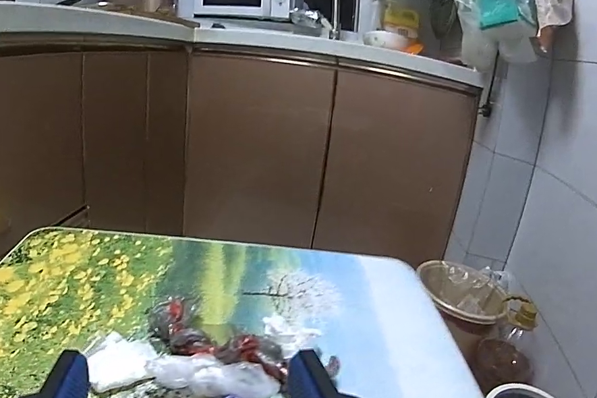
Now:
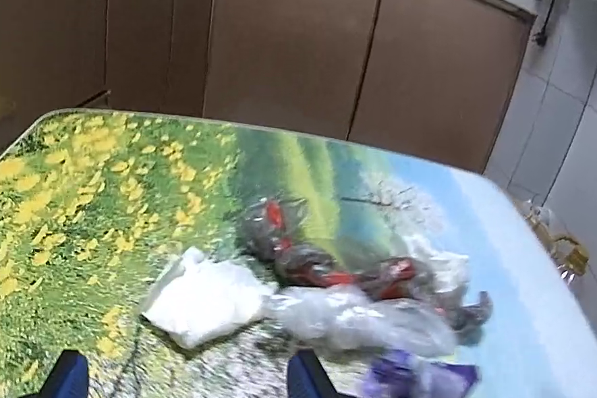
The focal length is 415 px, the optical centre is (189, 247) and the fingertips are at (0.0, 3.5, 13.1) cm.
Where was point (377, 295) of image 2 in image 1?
[228, 360]
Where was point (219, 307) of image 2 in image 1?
[123, 368]
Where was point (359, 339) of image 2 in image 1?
[211, 389]
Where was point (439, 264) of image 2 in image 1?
[287, 337]
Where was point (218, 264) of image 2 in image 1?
[132, 342]
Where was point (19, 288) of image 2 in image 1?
[4, 355]
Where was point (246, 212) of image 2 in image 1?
[155, 308]
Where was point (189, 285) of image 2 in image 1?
[109, 356]
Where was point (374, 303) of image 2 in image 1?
[224, 365]
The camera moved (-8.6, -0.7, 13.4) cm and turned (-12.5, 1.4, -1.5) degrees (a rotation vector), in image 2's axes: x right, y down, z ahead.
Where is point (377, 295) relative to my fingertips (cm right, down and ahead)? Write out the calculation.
In image 1: (228, 360)
Lens distortion: too large to triangulate
Estimated depth: about 22.7 cm
Right of the camera: about 11.1 cm
Down from the camera: about 2.9 cm
From the fingertips = (right, down, depth) - fingertips = (11.1, 2.9, 22.7) - (0.0, 3.5, 13.1) = (11.1, -0.6, 9.6) cm
If I closed now, would that point be between the fingertips? no
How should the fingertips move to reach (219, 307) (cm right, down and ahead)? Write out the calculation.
In image 1: (123, 368)
Lens distortion: small
Corrected for the turn = (123, 368) rotated by (12.5, -1.4, 1.5) degrees = (113, 273)
Disparity in x = 113 - 219 = -106 px
Pixels from centre = 113 - 189 = -76 px
Depth = (focal length * move right - pixels from centre * move ahead) / disparity = (415 * (-8.6) - (-76) * 13.4) / (-106) = (-3569 - (-1018.4)) / (-106) = -2550.6 / (-106) = 24.1 cm
Right of the camera = (x - centre x) * depth / focal length = (219 - 189) * 24.1 / 415 = 1.7 cm
Down from the camera = (y - centre y) * depth / focal length = (307 - 247) * 24.1 / 415 = 3.5 cm
From the fingertips = (right, down, depth) - fingertips = (1.7, 3.5, 24.1) - (0.0, 3.5, 13.1) = (1.7, 0.0, 11.0) cm
If I closed now, would that point be between the fingertips? no
